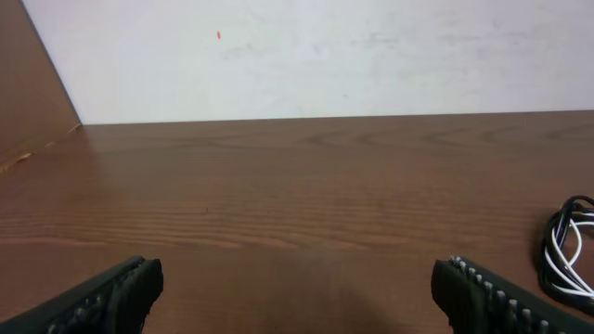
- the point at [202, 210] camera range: 387 millimetres
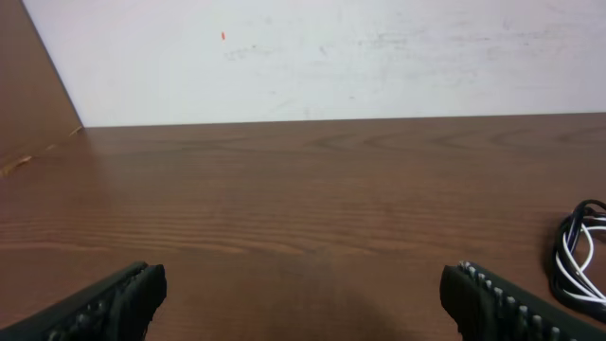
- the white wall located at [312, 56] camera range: 555 millimetres
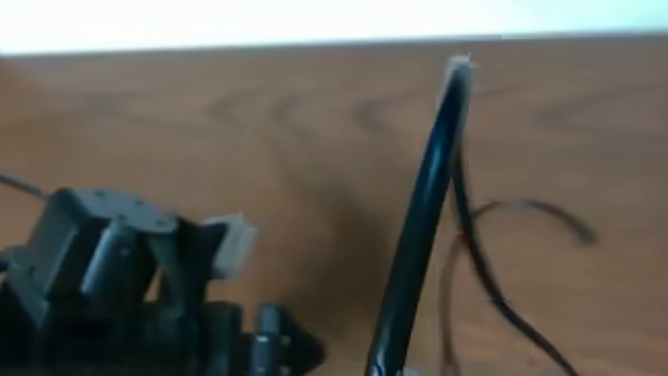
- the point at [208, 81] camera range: 884 millimetres
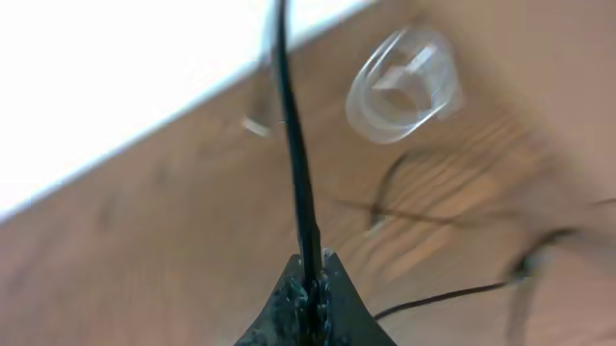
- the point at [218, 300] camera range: 376 millimetres
